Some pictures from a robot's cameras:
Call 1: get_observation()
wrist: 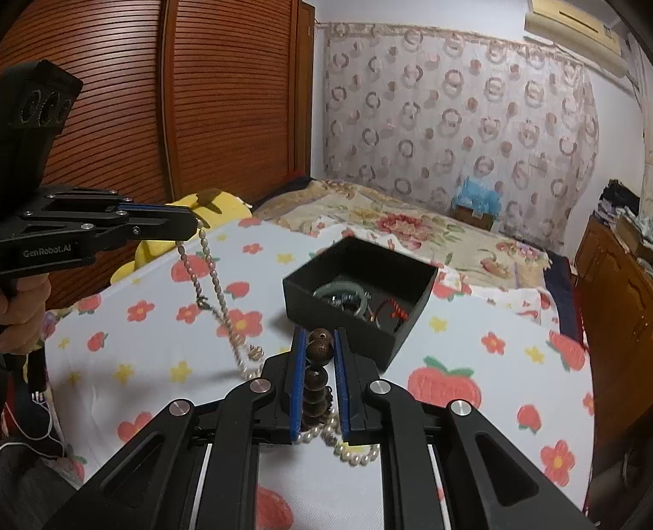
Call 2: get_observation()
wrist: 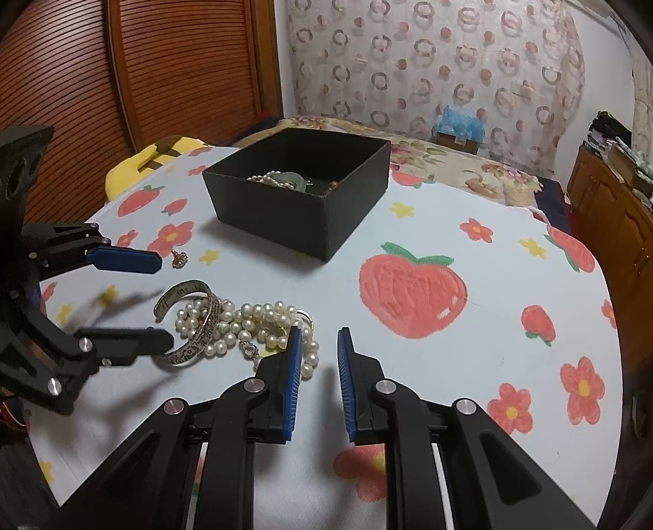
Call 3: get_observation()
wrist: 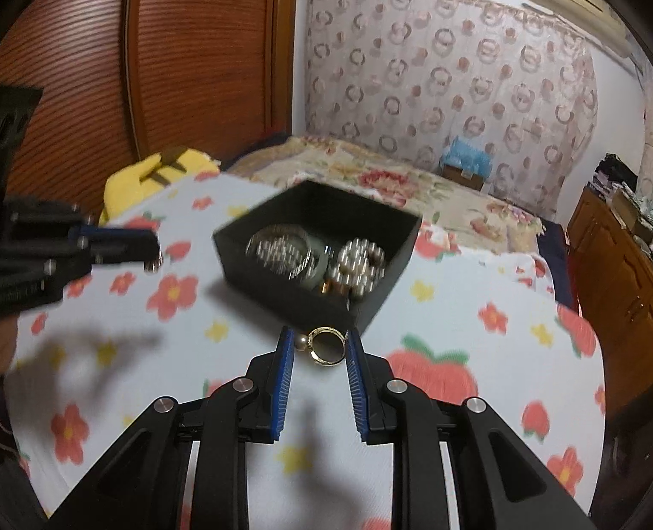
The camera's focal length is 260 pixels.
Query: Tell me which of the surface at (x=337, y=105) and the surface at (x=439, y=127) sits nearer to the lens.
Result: The surface at (x=439, y=127)
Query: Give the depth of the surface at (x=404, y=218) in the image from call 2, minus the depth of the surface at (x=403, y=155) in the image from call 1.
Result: -168.6 cm
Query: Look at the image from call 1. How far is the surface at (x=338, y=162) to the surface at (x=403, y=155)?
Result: Approx. 61.3 cm
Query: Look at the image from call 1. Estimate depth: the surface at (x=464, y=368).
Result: Approx. 23.2 cm
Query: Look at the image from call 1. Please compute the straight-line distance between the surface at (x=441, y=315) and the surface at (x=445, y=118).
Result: Approx. 189.6 cm
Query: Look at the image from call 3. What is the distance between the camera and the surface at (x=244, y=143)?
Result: Approx. 112.0 cm
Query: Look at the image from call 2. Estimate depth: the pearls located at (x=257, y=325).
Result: Approx. 14.8 cm
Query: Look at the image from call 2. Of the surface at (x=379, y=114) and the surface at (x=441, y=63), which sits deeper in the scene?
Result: The surface at (x=379, y=114)
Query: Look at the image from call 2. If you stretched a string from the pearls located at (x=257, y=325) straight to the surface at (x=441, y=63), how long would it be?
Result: Approx. 205.3 cm
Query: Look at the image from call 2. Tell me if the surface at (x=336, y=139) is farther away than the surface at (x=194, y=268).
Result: Yes
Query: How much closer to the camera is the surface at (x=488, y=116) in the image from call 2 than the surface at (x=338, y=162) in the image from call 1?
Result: 86.3 cm
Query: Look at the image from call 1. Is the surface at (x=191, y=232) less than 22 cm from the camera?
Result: Yes
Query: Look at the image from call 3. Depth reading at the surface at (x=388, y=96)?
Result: Approx. 164.2 cm
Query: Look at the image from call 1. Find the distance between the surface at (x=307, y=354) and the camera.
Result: Approx. 11.3 cm
